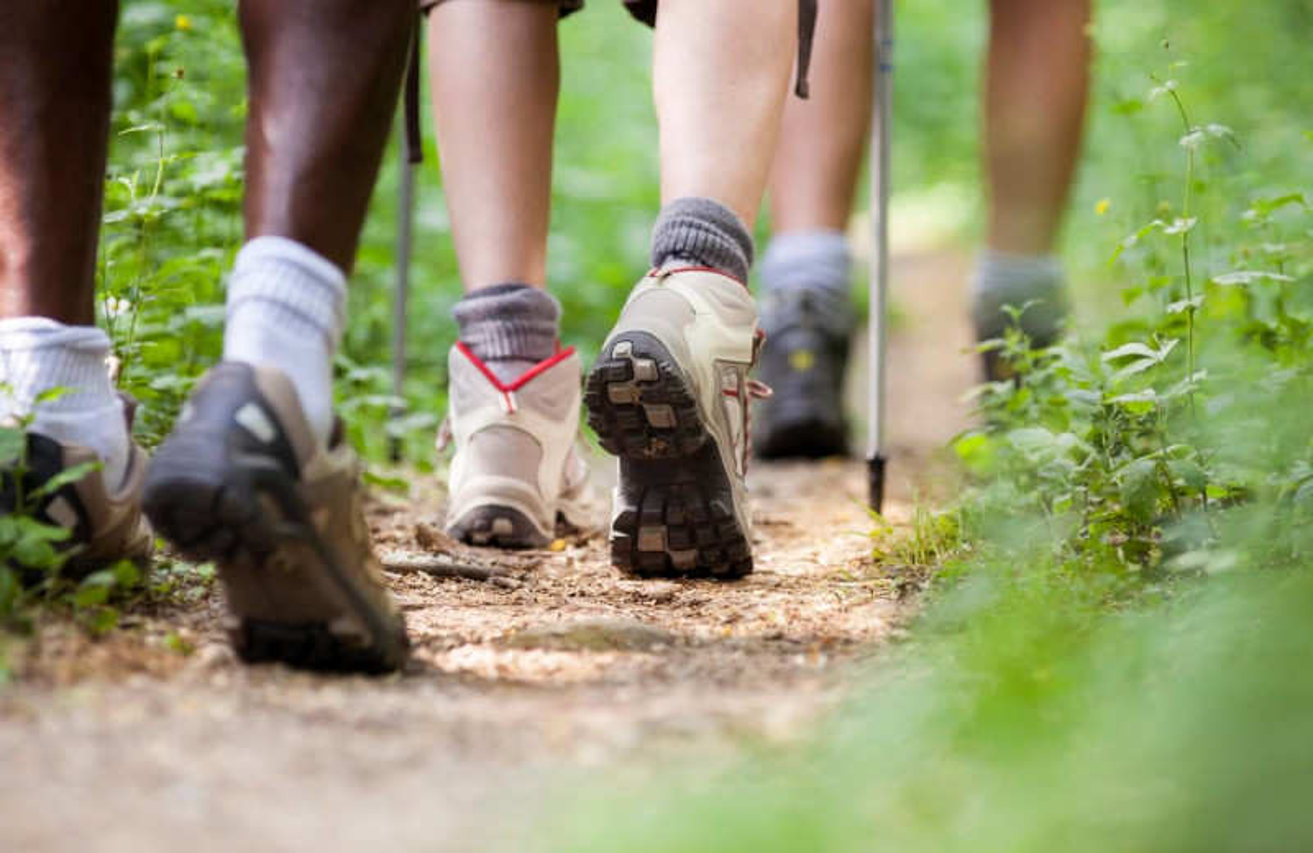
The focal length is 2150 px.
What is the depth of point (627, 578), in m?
1.643
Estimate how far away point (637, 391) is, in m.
1.468
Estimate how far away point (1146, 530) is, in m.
1.539
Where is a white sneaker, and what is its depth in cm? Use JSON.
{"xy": [680, 424], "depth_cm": 148.5}
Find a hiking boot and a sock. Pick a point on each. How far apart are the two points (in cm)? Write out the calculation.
Hiking boot: pixel (274, 527), depth ≈ 119.6 cm
Sock: pixel (289, 319), depth ≈ 124.4 cm
Offset across the image ≈ 11.8 cm
Depth offset = 124.4 - 119.6 = 4.8 cm
Total distance = √(offset across the image² + depth offset²) = √(11.8² + 4.8²) = 12.7 cm
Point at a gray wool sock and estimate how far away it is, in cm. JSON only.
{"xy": [509, 327], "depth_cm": 175.2}
